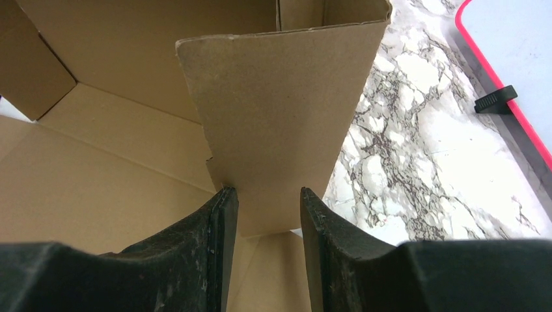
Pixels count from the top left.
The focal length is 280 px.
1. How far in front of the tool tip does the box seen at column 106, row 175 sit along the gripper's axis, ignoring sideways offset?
Close to 0.070 meters.
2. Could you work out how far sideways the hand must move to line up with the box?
Best guess: 0.150 meters to the left.
